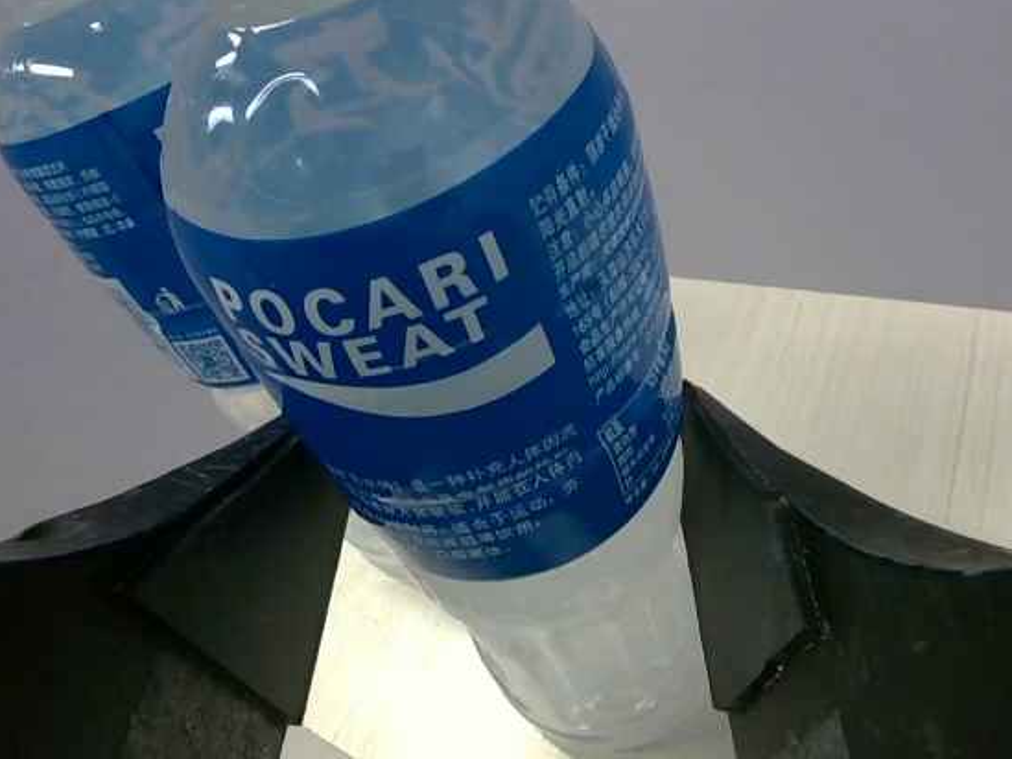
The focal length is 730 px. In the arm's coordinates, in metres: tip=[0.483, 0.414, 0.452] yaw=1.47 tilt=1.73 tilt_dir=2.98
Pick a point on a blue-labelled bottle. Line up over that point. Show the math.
Blue-labelled bottle: at (408, 196)
Where the gripper would land: (622, 605)
Gap right in the picture ≈ 0.015 m, after correcting for the viewing angle (in raw pixels, the point is left of the landing spot)
Gap up in the picture ≈ -0.038 m, after correcting for the viewing angle (in raw pixels, the point is above the landing spot)
Picture right, in the arm's axes = (cos(yaw), sin(yaw)) = (cos(1.47), sin(1.47)) = (0.101, 0.995)
Picture up, in the arm's axes = (-sin(yaw), cos(yaw)) = (-0.995, 0.101)
Move = gap right × picture right + gap up × picture up = 0.015 × (0.101, 0.995) + (-0.038) × (-0.995, 0.101) = (0.039, 0.011) m
New position = tip + move = (0.483, 0.414) + (0.039, 0.011) = (0.522, 0.425) m
Distance to move = √(0.039² + 0.011²) = 0.041 m
Lined up before the move (within 0.02 m)? 0.041 ≥ 0.02, so no
